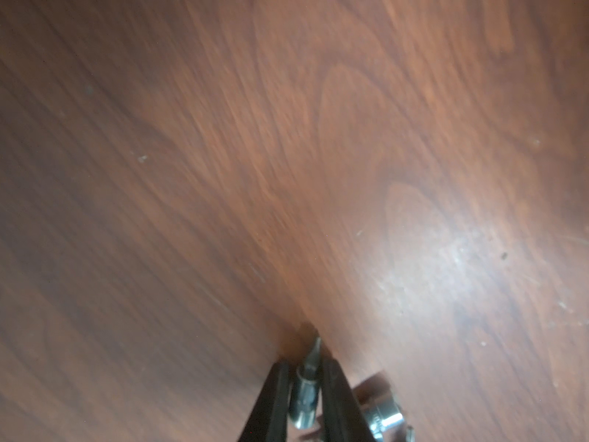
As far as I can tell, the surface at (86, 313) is 10 cm from the camera.
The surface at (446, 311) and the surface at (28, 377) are 17 cm apart.
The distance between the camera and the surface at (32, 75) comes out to 8 cm.
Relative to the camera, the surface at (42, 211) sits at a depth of 9 cm.
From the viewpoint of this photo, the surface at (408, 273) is 9 cm away.
